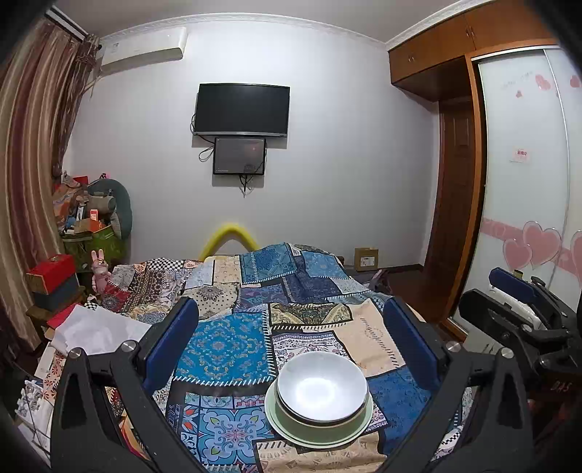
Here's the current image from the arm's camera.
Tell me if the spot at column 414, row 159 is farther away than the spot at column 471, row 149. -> yes
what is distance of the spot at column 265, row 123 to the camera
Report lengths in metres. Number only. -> 1.57
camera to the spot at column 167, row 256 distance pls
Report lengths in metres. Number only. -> 1.71
